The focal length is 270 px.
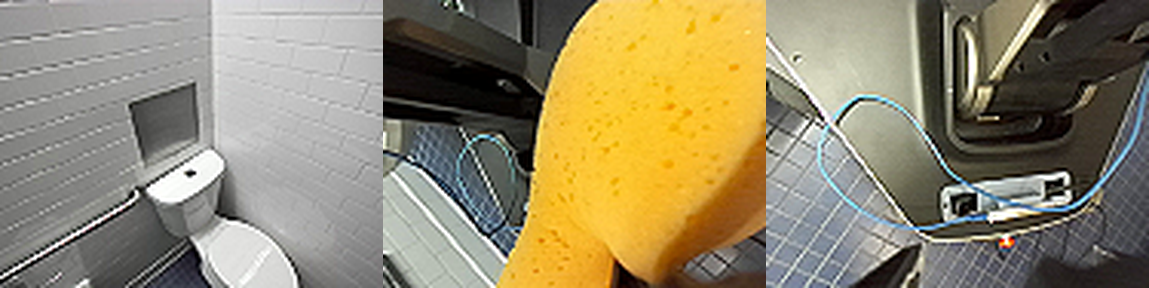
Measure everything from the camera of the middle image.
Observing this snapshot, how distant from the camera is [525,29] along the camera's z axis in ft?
1.670

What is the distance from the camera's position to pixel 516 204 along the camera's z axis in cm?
52.8

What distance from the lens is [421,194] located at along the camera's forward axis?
1140 millimetres

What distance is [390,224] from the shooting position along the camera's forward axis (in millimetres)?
984

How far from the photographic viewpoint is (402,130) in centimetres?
59.5

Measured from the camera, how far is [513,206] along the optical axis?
52.9cm

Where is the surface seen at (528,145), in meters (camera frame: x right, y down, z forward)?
(-0.069, 0.002, 0.411)

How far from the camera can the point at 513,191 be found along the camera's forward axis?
0.530 metres

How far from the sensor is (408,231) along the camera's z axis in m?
0.990

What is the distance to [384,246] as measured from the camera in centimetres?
91.6
